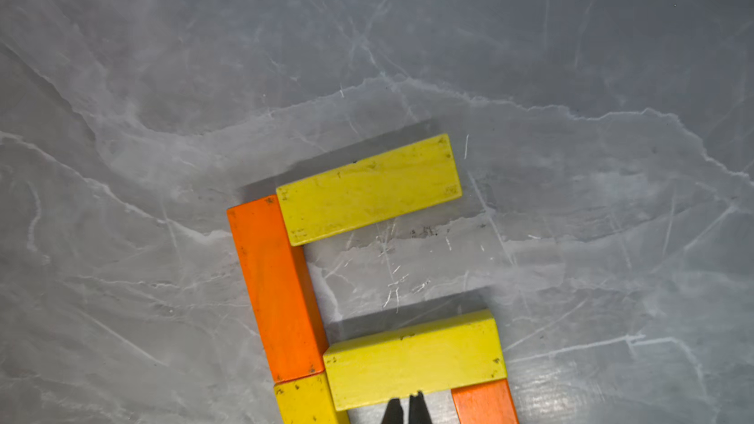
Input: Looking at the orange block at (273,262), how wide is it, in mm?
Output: 32
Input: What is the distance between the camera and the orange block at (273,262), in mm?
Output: 157
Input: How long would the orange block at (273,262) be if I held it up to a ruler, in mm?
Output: 90
